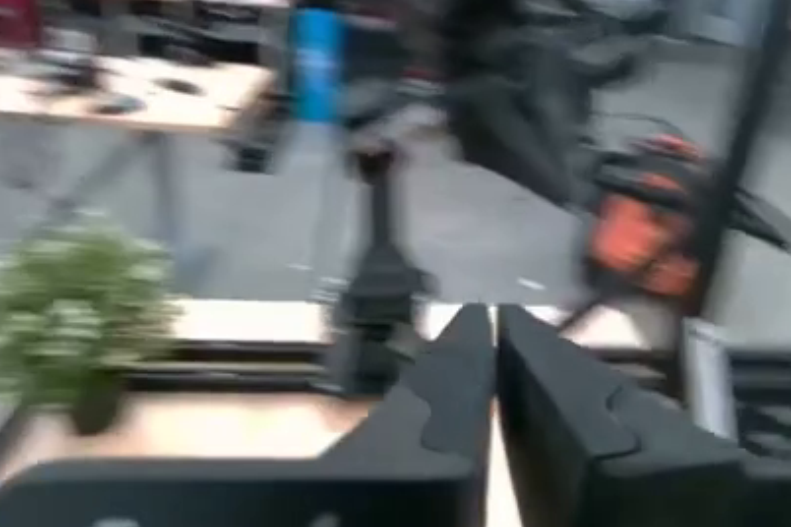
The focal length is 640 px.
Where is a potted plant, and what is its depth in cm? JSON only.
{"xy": [69, 311], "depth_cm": 54.6}
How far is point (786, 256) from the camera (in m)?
3.180
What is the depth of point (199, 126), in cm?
181.3
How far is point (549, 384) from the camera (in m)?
0.076
